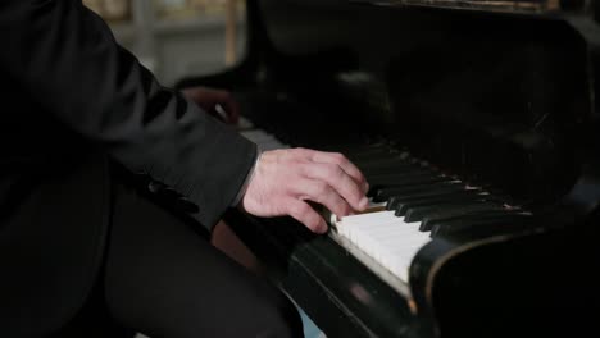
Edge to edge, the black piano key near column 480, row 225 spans 11 millimetres.
